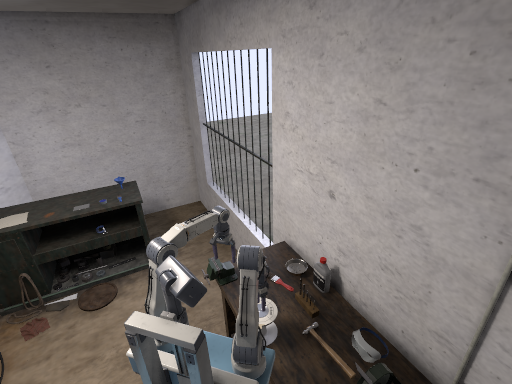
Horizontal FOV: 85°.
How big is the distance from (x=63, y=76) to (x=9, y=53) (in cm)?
49.8

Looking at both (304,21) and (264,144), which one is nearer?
(304,21)

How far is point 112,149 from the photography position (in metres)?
3.85

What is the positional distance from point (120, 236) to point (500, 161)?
3146 mm

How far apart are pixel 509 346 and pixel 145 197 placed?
13.953ft

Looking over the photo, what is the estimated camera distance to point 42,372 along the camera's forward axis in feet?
7.38

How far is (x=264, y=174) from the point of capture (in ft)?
19.17

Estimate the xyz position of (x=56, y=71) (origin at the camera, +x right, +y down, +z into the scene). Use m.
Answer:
(-2.315, -1.398, 3.266)

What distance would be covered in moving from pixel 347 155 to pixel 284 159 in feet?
2.05

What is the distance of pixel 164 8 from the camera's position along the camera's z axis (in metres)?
3.15

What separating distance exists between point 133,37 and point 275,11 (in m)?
2.56

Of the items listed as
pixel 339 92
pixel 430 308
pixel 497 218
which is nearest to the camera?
pixel 497 218

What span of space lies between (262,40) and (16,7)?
8.666 feet

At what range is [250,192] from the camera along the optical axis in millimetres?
5118

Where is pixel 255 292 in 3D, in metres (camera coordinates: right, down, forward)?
(-0.002, 0.356, 0.996)

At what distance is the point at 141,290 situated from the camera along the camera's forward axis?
299.9 cm

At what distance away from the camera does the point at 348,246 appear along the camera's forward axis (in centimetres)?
159.4

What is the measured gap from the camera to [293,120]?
178.6 centimetres

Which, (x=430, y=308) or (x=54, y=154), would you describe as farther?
(x=54, y=154)

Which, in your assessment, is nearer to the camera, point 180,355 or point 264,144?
point 180,355

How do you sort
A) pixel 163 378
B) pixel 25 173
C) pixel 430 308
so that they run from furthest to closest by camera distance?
pixel 25 173
pixel 430 308
pixel 163 378

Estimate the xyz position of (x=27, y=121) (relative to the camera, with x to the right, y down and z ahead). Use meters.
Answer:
(-2.695, -0.831, 3.319)

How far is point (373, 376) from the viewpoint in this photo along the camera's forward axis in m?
1.07
